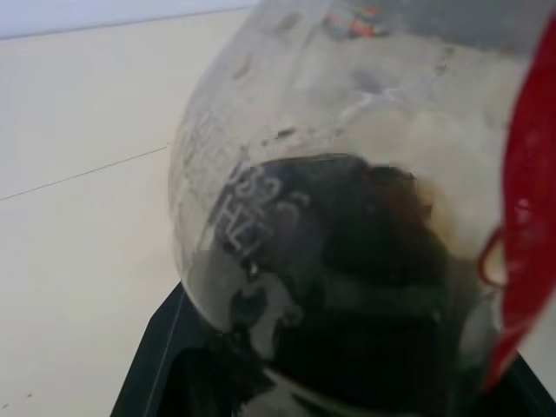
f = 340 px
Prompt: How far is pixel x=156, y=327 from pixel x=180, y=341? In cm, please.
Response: 0.6 cm

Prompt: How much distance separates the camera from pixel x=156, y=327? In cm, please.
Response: 6.7 cm

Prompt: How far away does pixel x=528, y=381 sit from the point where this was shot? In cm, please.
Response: 6.2 cm

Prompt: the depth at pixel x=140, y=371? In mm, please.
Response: 60 mm

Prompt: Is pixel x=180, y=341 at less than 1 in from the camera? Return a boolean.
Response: false

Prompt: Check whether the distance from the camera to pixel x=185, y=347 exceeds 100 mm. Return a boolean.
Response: false

